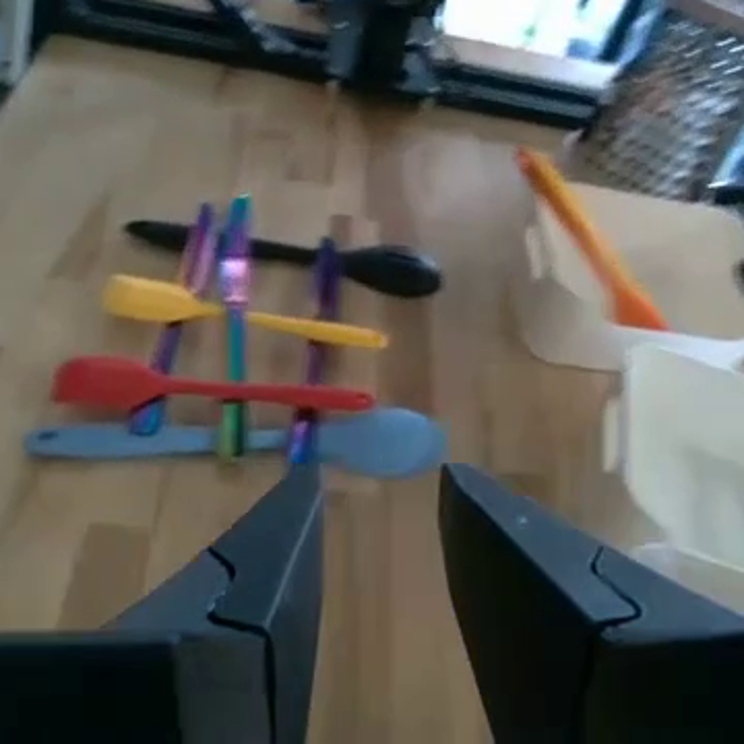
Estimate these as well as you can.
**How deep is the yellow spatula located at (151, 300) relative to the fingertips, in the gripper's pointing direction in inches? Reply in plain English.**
14.4 inches ahead.

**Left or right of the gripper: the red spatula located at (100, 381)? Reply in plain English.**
Left, I think.

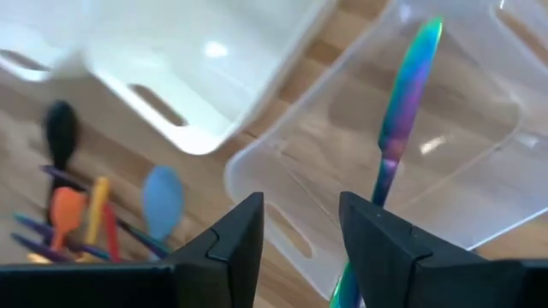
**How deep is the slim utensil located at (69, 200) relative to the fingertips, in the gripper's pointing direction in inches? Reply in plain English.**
8.0 inches ahead.

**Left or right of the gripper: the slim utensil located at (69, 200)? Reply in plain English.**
Left, I think.

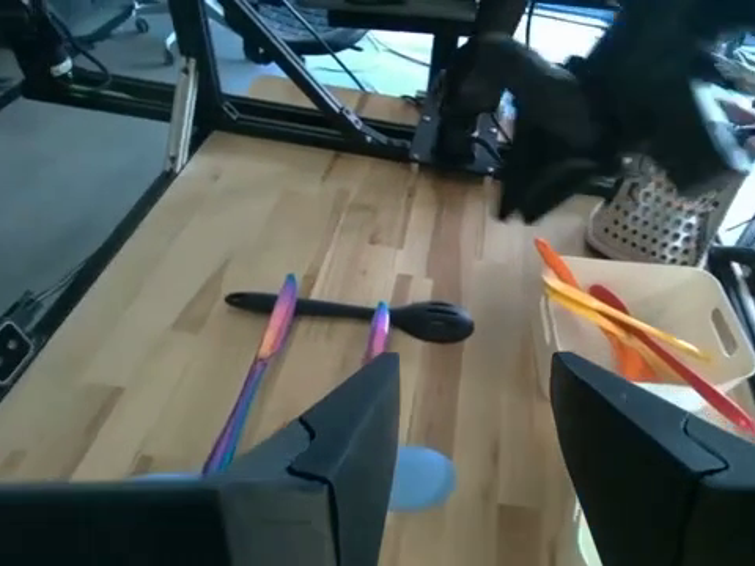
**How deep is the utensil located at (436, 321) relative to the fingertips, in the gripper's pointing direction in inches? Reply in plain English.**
15.9 inches ahead.

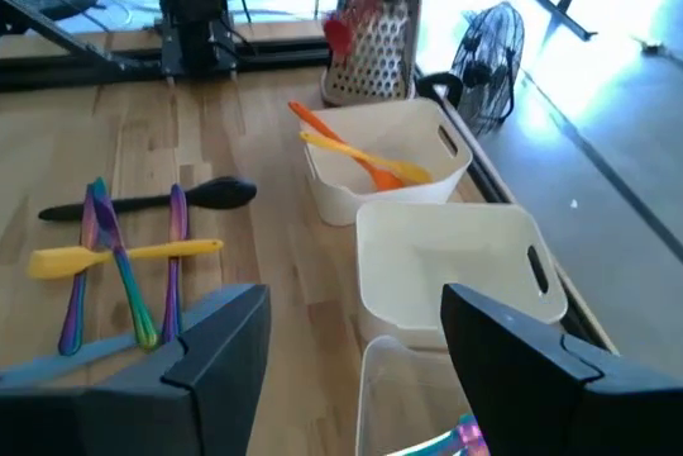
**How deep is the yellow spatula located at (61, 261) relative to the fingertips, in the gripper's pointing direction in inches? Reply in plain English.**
11.9 inches ahead.

